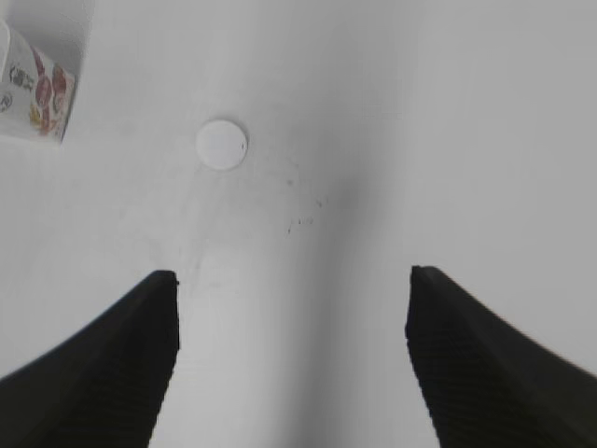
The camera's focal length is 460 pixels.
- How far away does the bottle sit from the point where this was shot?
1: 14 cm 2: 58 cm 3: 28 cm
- 3
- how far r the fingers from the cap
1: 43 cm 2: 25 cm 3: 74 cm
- 2
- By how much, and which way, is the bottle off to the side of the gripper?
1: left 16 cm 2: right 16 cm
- 1
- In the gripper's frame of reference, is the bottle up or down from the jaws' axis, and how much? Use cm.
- up 2 cm
